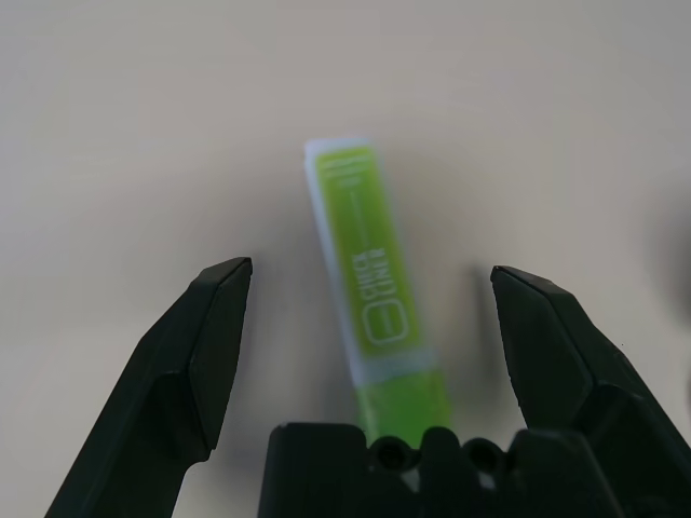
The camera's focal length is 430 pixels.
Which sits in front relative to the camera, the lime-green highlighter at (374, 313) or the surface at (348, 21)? The lime-green highlighter at (374, 313).
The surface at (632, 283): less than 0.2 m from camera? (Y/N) Y.
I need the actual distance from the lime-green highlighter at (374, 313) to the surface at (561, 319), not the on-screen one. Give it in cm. About 5.5 cm.
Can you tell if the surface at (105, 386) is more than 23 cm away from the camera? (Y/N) N.
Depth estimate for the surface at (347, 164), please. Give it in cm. About 14.1 cm.
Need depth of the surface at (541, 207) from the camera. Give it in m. About 0.139 m.
